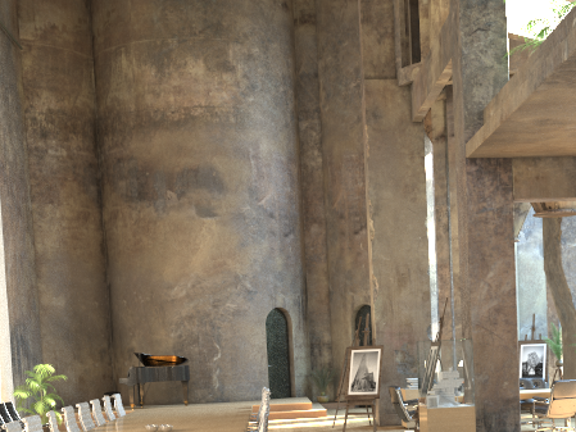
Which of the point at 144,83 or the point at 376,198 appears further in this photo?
the point at 144,83

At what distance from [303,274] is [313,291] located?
22.9 inches

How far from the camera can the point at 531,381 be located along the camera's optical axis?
1859cm

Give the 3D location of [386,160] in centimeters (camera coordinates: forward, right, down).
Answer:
(2174, 186, -102)

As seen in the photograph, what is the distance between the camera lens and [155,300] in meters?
28.1

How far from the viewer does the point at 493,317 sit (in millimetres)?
14465

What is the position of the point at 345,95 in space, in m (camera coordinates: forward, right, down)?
(29.33, 1.48, -2.94)

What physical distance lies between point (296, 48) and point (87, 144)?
584cm

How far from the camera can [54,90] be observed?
29.0 metres

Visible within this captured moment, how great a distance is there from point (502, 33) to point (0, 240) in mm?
12616

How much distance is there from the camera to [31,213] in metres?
28.1

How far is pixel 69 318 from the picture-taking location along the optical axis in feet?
93.0

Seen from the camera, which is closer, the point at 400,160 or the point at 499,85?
the point at 499,85

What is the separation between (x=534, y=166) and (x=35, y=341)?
15.8 m

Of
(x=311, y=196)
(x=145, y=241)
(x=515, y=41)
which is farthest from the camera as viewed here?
(x=311, y=196)

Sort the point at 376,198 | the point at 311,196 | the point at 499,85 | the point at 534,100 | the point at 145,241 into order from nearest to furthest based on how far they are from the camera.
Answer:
the point at 534,100
the point at 499,85
the point at 376,198
the point at 145,241
the point at 311,196

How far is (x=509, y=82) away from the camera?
1315 cm

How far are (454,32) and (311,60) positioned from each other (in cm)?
1541

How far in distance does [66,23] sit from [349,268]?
8918mm

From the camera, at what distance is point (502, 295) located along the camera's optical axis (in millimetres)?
14505

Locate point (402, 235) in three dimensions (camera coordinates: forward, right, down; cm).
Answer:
(2158, 215, 35)

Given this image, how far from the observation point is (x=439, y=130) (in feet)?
75.0

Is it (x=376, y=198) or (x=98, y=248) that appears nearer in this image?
(x=376, y=198)
